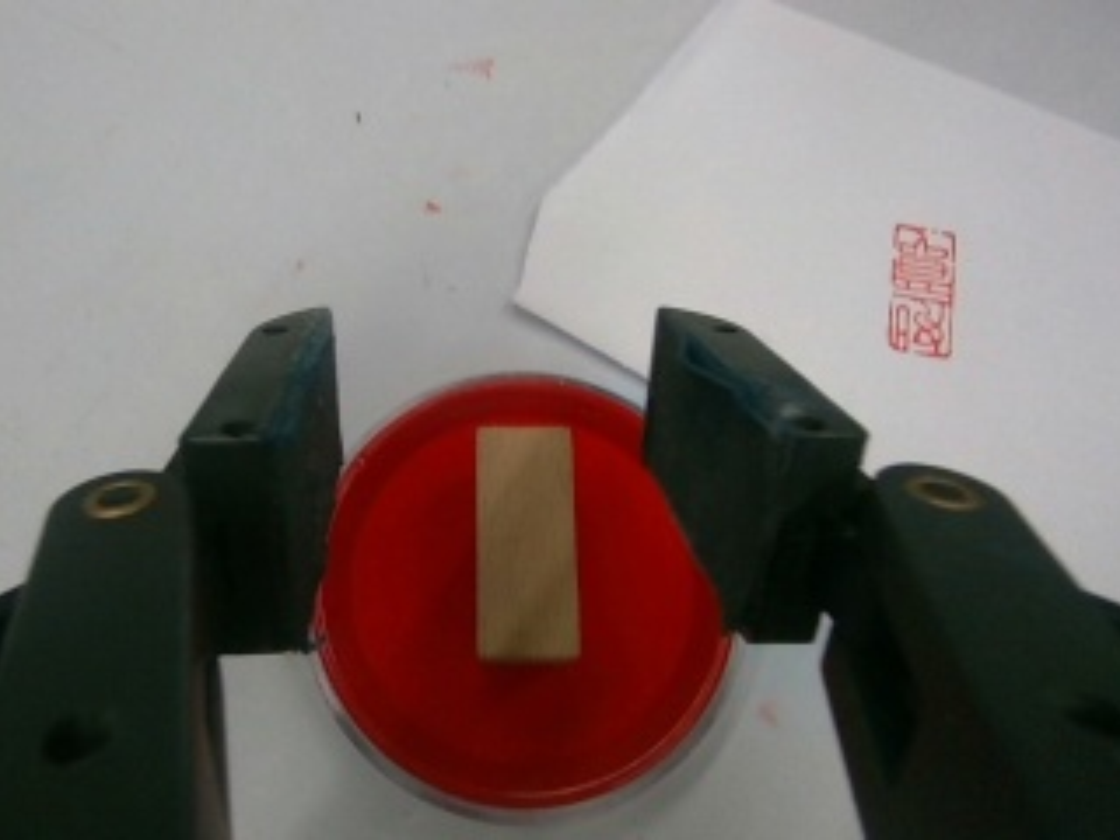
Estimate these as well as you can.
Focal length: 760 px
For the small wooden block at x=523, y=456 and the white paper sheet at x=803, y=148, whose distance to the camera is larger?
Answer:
white paper sheet
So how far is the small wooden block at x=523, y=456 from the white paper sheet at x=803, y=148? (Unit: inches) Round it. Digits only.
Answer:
5
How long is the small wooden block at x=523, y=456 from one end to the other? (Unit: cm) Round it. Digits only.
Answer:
3
